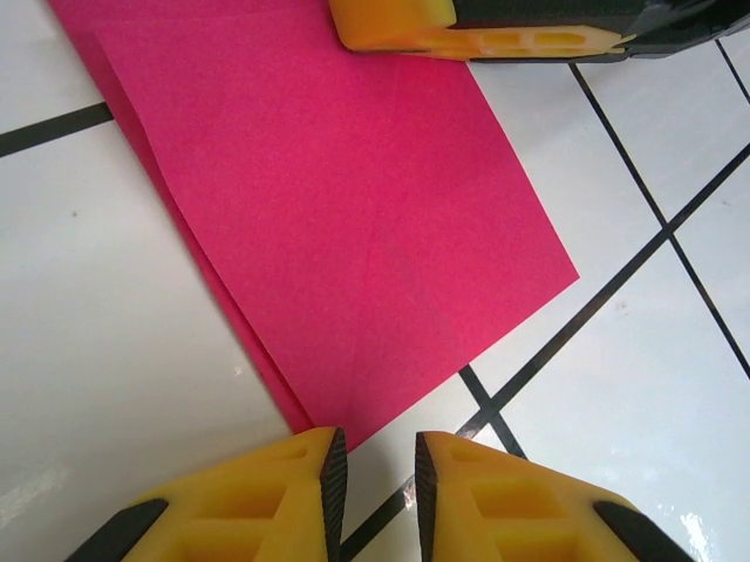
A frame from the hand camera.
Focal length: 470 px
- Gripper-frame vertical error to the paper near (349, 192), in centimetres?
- up 4.3 cm
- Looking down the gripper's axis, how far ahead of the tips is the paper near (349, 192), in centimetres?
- 3.8 cm
